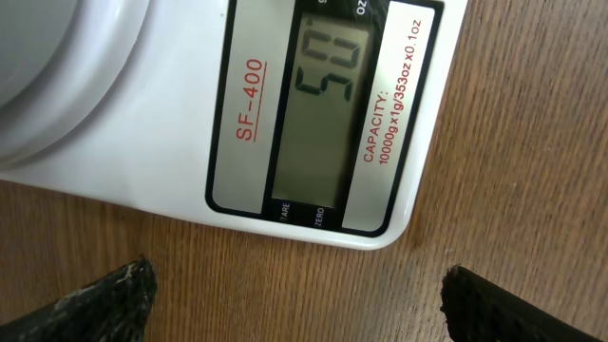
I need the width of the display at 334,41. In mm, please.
19 mm.

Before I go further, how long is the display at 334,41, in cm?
5.2 cm.

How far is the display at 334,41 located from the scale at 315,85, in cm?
1.3 cm.

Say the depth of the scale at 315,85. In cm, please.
8.6 cm.

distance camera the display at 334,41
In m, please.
0.083 m.

